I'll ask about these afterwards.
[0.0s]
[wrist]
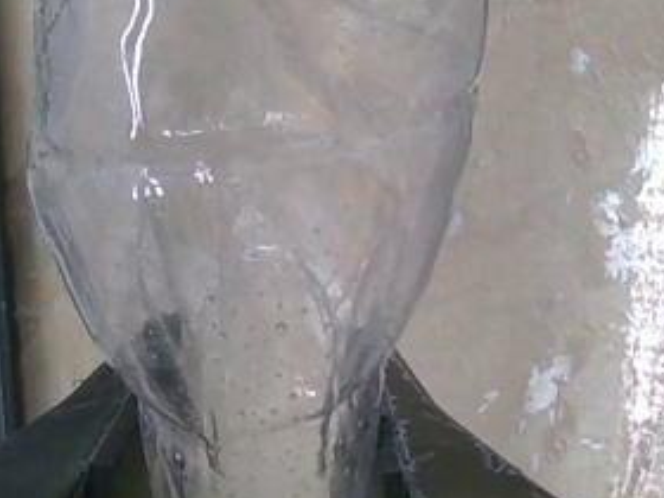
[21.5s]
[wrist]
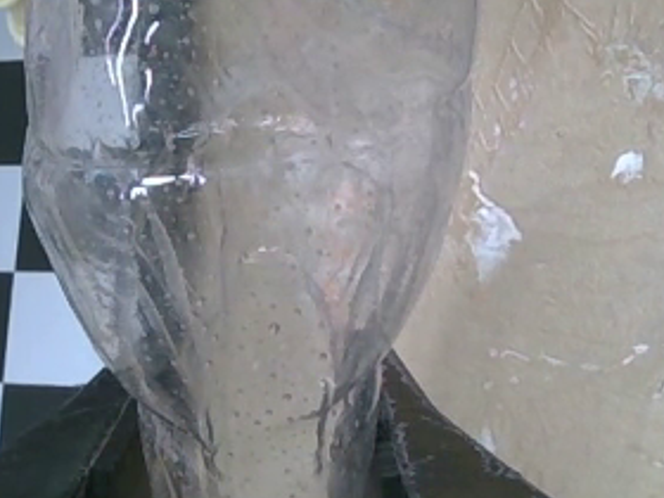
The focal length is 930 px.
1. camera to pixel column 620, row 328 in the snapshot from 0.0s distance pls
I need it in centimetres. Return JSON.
{"value_cm": 28.9}
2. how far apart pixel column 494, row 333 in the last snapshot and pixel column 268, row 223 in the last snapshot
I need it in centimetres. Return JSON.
{"value_cm": 21.4}
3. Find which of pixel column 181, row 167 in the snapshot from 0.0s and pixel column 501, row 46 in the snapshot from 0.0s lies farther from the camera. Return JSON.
{"value": "pixel column 501, row 46 in the snapshot from 0.0s"}
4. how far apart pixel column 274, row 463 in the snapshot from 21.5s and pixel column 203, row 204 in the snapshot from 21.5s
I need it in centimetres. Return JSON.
{"value_cm": 2.6}
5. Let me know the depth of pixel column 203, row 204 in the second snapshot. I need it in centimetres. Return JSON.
{"value_cm": 8.0}
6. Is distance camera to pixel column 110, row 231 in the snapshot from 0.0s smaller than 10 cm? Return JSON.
{"value": true}
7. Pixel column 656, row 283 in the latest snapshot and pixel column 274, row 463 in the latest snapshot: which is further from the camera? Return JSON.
{"value": "pixel column 656, row 283 in the latest snapshot"}
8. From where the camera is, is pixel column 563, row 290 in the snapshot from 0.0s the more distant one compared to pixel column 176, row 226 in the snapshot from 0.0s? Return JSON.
{"value": true}
